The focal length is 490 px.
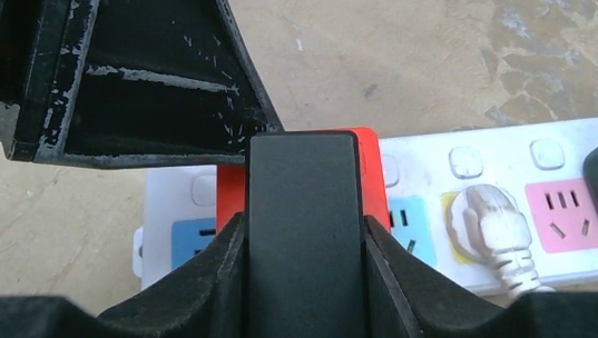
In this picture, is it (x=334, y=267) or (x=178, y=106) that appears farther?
(x=178, y=106)

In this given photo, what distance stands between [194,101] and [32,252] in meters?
0.17

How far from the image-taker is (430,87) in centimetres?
28.4

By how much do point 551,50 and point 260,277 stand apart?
0.865ft

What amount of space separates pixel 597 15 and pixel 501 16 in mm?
64

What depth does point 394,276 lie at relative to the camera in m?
0.10

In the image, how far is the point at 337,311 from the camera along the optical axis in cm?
11.1

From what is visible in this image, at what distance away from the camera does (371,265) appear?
0.364ft

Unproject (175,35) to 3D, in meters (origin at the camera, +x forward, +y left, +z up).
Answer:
(0.126, 0.032, 0.035)

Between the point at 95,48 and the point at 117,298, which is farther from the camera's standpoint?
the point at 117,298

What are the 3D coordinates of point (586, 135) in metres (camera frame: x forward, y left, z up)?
(0.234, -0.143, 0.017)

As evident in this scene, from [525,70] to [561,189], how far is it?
0.09 m

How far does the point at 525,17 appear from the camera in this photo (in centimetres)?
30.3

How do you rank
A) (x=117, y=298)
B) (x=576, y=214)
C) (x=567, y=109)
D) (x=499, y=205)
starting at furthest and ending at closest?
(x=567, y=109)
(x=117, y=298)
(x=576, y=214)
(x=499, y=205)

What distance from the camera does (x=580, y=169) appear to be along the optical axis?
228mm

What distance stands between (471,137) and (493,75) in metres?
0.07

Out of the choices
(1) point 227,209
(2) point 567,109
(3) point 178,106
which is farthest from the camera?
(2) point 567,109

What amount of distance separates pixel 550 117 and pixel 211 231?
0.20m

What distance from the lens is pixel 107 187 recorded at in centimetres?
26.4

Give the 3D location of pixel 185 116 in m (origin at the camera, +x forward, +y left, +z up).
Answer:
(0.137, 0.032, 0.015)

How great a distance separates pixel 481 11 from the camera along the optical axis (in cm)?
30.4

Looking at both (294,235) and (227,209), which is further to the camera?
(227,209)

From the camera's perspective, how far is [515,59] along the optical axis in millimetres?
290
